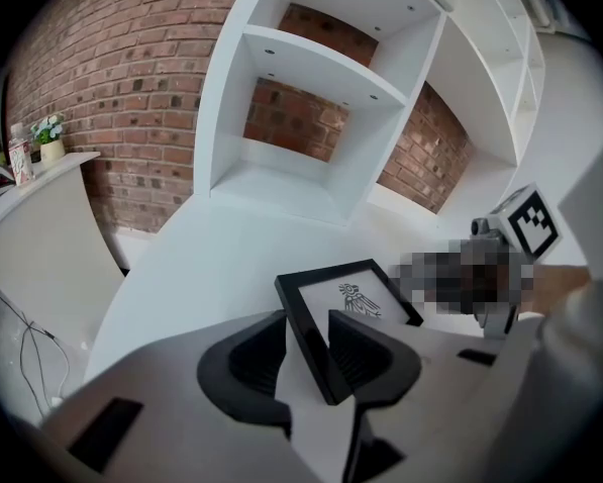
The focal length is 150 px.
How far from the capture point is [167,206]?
19.70 inches

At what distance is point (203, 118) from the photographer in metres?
0.148

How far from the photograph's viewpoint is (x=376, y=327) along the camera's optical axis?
7.5 centimetres

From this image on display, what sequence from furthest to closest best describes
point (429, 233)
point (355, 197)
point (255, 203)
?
1. point (429, 233)
2. point (355, 197)
3. point (255, 203)

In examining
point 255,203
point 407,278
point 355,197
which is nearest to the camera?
point 407,278

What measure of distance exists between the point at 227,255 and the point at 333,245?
15.3 cm

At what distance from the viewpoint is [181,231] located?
0.501 feet

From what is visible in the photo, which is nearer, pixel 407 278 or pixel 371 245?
pixel 407 278

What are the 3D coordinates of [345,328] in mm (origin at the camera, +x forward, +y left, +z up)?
(86, -28, -55)

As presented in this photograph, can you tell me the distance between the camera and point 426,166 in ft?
1.804

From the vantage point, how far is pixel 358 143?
0.283 metres

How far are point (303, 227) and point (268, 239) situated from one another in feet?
0.231

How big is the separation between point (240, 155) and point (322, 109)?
295mm

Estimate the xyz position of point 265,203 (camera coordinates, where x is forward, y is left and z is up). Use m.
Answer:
(0.245, 0.061, 0.063)

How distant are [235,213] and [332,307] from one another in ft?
0.593

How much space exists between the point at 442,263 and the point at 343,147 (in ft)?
1.140

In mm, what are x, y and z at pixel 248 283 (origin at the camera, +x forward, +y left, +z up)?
(138, 50, -40)

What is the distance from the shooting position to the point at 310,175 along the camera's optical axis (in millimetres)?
448

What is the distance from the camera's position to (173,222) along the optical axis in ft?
0.516

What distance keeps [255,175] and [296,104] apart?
0.284m

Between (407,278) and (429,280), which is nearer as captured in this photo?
(429,280)

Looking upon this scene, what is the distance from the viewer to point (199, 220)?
0.580 feet

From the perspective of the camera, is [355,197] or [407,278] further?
[355,197]
